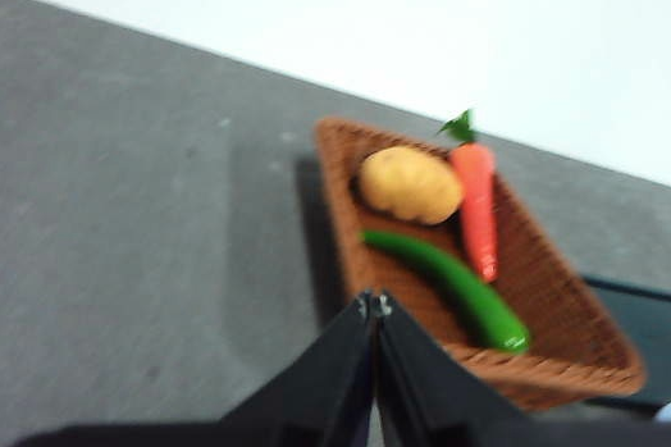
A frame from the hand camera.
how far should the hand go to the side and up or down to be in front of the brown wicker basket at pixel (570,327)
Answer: 140 millimetres to the right and 164 millimetres down should do it.
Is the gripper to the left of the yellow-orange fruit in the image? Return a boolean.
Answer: true
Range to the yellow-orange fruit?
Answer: It's about 490 millimetres away.
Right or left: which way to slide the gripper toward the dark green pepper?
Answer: Easy: right.
